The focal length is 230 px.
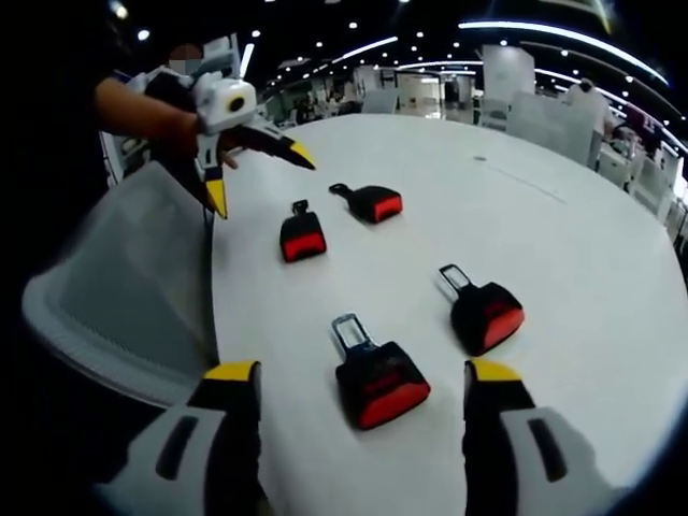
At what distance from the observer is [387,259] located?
23.7cm

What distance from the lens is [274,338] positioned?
0.596ft

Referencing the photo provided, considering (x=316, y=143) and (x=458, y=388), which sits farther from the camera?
(x=316, y=143)

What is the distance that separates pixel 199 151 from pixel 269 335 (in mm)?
244

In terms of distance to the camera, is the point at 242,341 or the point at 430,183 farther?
the point at 430,183

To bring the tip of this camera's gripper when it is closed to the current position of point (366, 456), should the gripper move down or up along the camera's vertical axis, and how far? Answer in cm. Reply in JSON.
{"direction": "down", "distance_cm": 5.8}

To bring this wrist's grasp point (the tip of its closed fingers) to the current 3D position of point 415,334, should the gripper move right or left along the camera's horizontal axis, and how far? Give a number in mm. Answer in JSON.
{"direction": "right", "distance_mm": 46}

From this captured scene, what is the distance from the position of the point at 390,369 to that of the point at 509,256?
19.2 cm

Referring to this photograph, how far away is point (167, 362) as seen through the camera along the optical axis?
132 millimetres

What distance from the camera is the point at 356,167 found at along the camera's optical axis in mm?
476

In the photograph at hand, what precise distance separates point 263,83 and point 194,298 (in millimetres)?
7001

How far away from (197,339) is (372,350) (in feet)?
0.63

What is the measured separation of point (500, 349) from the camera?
14.1 centimetres

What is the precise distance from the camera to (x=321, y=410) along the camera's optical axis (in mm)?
132

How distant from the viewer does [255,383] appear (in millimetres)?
87

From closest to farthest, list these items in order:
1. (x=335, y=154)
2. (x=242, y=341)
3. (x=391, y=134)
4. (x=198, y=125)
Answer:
(x=242, y=341) → (x=198, y=125) → (x=335, y=154) → (x=391, y=134)

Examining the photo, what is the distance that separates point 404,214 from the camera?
0.978 feet

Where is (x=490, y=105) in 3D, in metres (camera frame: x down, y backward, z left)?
(-1.962, -1.895, -1.724)

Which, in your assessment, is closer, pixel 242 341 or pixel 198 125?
pixel 242 341

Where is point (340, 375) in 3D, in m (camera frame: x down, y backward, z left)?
(0.070, -0.130, 0.007)

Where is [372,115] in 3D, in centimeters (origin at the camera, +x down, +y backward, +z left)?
(-103.7, -133.5, -14.8)

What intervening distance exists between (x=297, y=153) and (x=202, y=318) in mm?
247

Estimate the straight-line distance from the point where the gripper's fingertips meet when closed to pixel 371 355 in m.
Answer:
0.01

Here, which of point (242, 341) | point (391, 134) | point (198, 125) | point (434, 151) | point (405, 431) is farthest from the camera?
point (391, 134)

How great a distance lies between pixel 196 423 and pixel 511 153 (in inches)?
32.75

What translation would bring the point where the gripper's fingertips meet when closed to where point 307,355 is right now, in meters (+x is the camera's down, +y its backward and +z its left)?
(0.009, -0.041, 0.038)

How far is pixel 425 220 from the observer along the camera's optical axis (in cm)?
28.1
